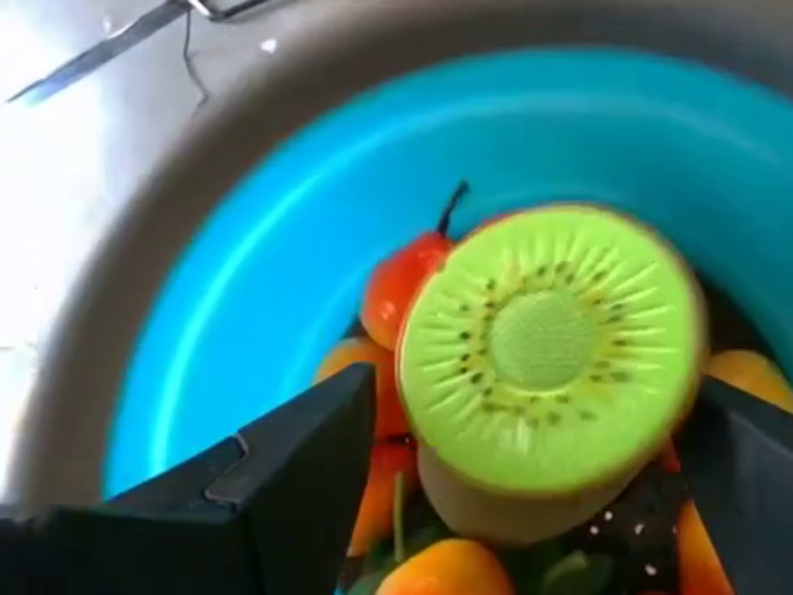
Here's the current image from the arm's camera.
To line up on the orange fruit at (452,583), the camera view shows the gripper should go down.
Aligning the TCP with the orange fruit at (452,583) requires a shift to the left.
